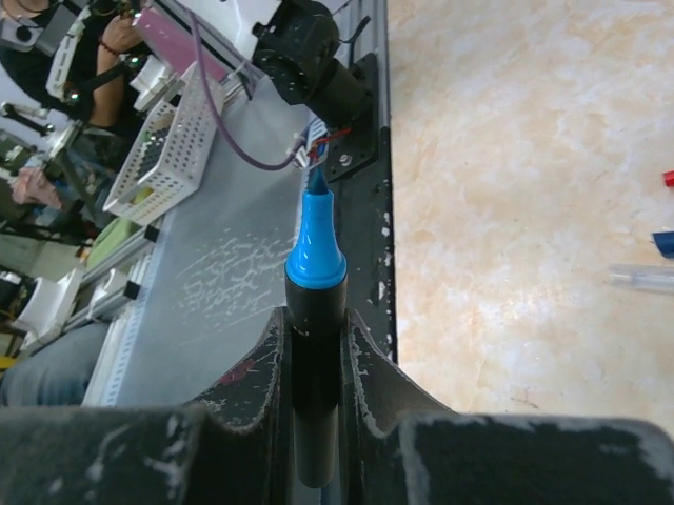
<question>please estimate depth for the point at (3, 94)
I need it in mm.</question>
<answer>Roughly 2481 millimeters from the viewpoint.</answer>
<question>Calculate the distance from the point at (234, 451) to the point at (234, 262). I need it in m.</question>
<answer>It comes to 0.564 meters.</answer>
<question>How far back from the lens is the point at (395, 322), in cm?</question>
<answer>36.9 centimeters, roughly.</answer>
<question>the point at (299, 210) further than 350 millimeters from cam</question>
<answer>yep</answer>
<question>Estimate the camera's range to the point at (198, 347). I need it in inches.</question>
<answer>21.4 inches, roughly.</answer>
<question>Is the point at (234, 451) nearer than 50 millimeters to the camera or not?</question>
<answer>yep</answer>
